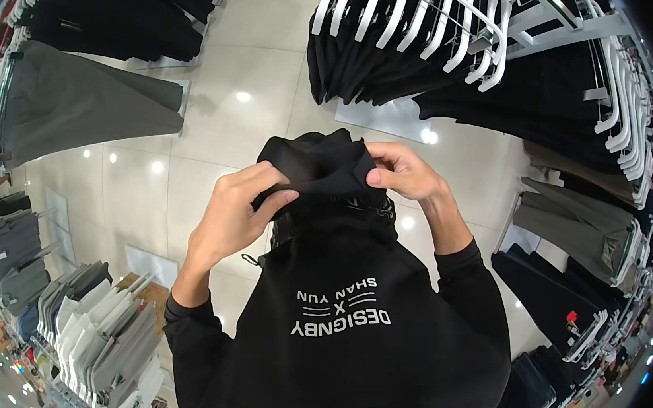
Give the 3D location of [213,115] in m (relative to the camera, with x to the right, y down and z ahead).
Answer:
(-0.732, -0.591, 1.402)

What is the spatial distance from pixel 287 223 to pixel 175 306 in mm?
291

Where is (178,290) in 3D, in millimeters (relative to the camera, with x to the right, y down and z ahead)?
(-219, 128, 297)

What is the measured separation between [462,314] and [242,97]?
153.1 cm

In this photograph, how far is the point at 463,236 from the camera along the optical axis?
0.370m

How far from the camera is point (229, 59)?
129.0 centimetres

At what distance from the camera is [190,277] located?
27.2 centimetres

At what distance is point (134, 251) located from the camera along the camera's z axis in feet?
5.151

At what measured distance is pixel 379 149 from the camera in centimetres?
28.2

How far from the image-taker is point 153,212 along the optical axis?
149.3 centimetres

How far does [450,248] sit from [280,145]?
332 millimetres

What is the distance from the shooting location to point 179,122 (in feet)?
3.718

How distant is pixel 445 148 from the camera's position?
147.0cm

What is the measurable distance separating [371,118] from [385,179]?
1230 mm

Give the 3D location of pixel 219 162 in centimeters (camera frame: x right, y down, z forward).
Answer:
(-70.4, -28.0, 149.0)

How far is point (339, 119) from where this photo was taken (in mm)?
1379

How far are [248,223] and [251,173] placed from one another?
0.056 m
